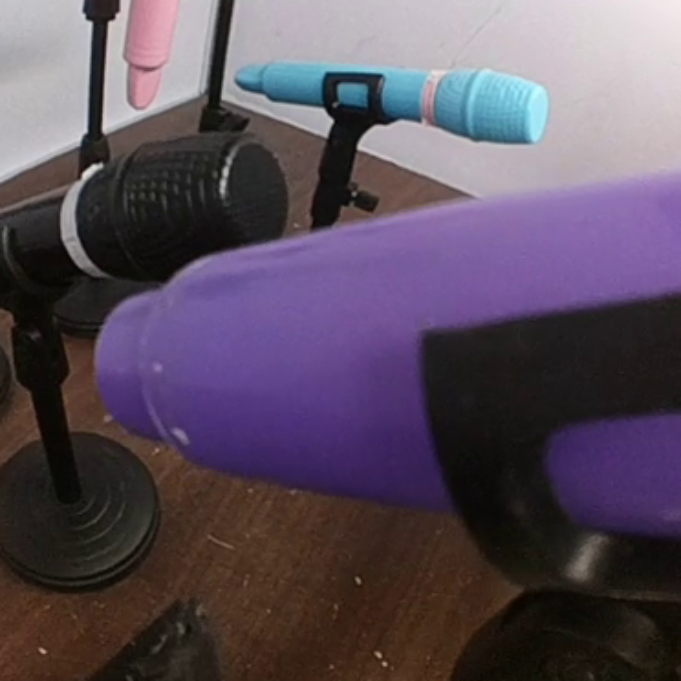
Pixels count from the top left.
If a depth map placed the black microphone located at 187,198 at the distance where the blue microphone located at 480,105 really is, would the mapped distance for the black microphone located at 187,198 be too low or too high?
too high
Were the black microphone located at 187,198 and the blue microphone located at 480,105 swapped, would the camera then see the black microphone located at 187,198 to the left or right of the blue microphone located at 480,105?
right
Sweeping your eyes across this photo in one direction, from which side, right or left, should you start so that the black microphone located at 187,198 is seen before the blue microphone located at 480,105?
left
If the camera focused exactly on the black microphone located at 187,198, would the blue microphone located at 480,105 be blurred because it lies in front of the focus or behind the focus?
behind the focus
